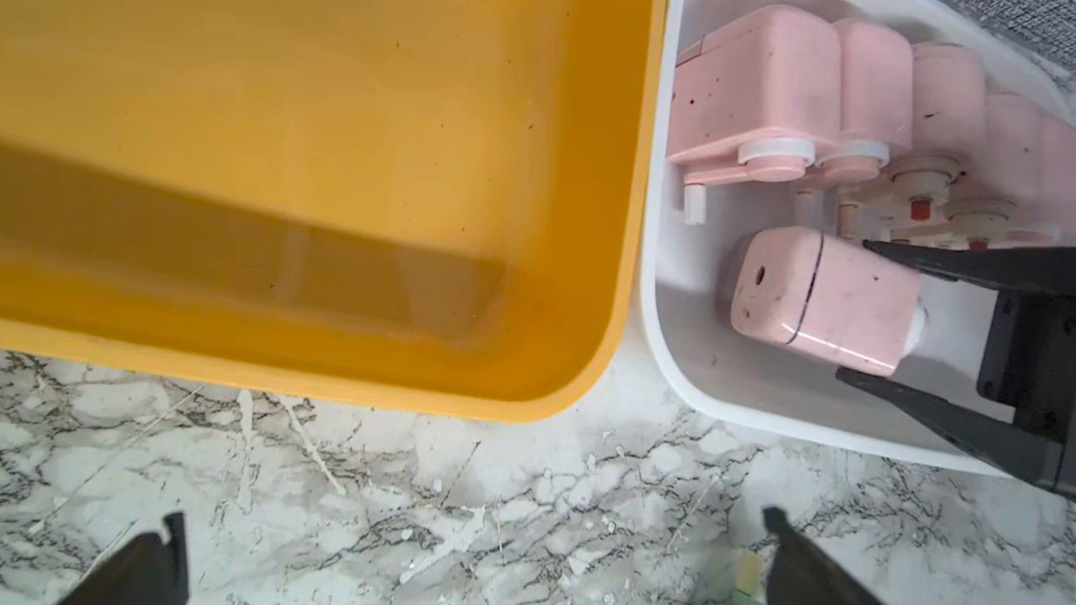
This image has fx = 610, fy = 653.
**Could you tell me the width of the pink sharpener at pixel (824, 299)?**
2.2 inches

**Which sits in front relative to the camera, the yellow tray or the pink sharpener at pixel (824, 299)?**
The yellow tray

